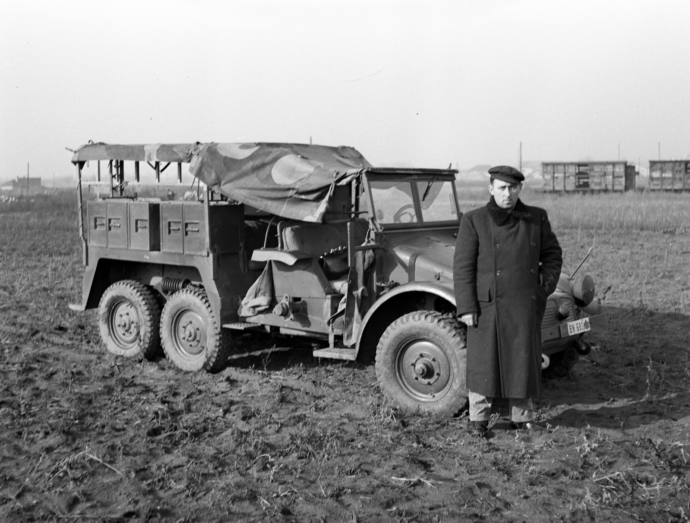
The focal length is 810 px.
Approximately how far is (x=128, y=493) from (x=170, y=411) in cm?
162

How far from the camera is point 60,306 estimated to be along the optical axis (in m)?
10.2

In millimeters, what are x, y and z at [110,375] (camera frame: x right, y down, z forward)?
(-2099, 1018, 7242)

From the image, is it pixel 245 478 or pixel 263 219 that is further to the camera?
pixel 263 219

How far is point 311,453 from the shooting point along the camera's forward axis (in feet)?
16.4

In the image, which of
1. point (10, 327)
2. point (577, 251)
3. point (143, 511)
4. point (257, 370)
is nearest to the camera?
point (143, 511)

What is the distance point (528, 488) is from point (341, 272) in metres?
3.05

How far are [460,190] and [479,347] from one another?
4207cm

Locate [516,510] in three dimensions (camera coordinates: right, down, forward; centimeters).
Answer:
(89, 129, 420)

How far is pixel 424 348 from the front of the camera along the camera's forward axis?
588cm

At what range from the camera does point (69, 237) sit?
1836cm

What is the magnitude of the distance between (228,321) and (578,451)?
11.1 feet

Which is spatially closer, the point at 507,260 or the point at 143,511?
the point at 143,511

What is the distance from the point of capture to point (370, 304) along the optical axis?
6422mm

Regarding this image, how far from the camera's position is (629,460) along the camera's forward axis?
4949 millimetres

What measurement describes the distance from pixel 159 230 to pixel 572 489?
465 centimetres

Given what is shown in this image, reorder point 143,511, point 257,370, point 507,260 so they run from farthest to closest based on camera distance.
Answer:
point 257,370
point 507,260
point 143,511

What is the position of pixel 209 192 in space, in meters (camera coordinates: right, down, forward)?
(-1.30, -0.67, 7.79)

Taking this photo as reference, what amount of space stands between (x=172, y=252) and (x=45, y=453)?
279 centimetres

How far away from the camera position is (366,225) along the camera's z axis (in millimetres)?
6750

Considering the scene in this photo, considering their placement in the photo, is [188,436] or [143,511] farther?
[188,436]

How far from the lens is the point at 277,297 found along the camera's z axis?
7059 millimetres

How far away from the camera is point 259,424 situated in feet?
18.7
